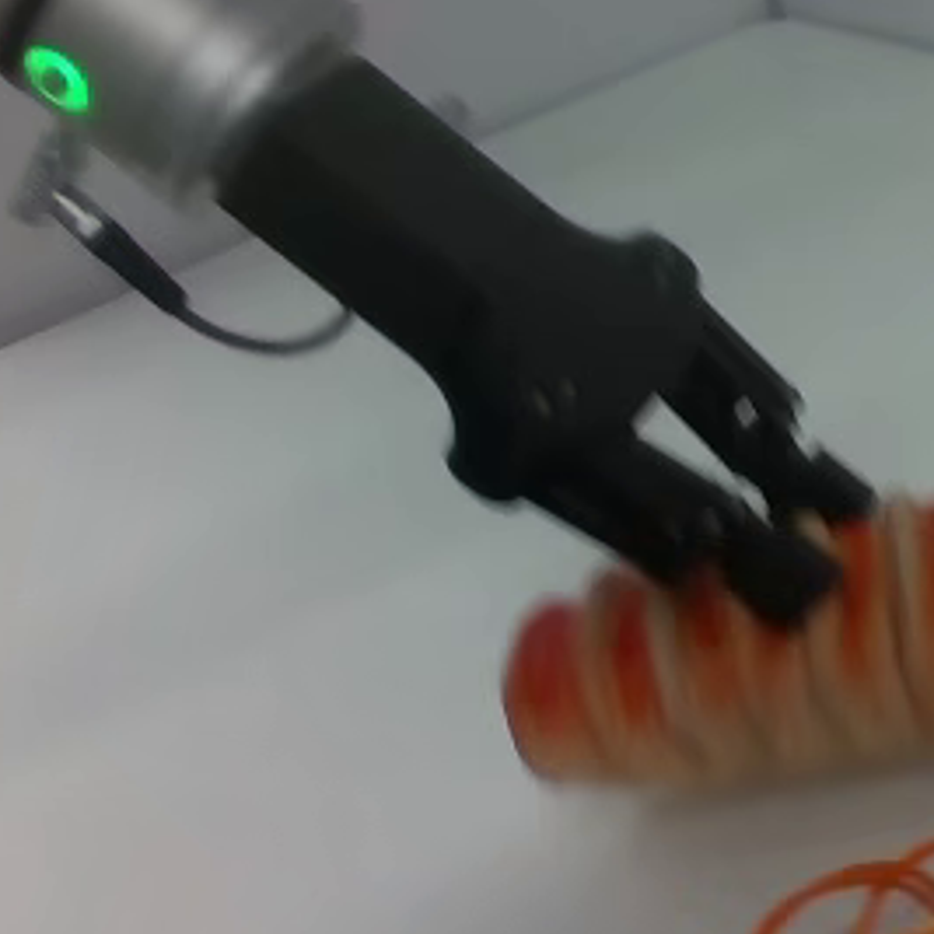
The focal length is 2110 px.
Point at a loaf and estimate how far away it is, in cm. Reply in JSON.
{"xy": [869, 631], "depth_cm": 41.8}
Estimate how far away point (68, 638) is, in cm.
63.4
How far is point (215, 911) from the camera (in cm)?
48.7
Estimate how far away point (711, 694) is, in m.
0.424
